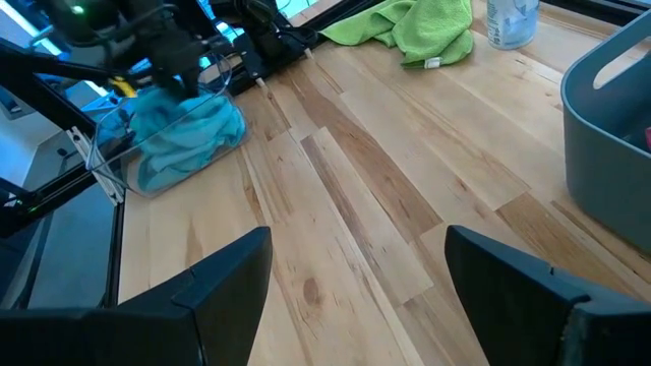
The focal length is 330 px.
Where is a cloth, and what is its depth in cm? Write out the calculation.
Position in the image: (184, 128)
Edge pixels: (135, 142), (245, 128)
Apparent span = √((245 − 135)² + (142 − 128)²) = 111 px
Real span ≈ 15.8 cm
Depth = focal length × real span / apparent span = 330 × 15.8 / 111 = 47.0 cm
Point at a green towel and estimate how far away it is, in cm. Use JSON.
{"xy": [423, 25], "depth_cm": 50.2}
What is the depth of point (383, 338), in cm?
29.2
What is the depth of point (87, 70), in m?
0.53
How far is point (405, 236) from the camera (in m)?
0.34
